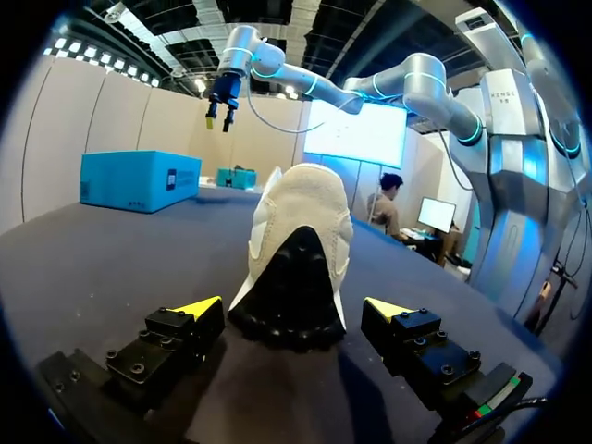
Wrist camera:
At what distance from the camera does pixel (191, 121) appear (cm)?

I'd estimate 215.2 centimeters.

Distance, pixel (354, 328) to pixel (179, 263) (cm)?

I get 20.1 centimeters.

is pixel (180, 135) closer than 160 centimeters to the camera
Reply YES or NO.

NO

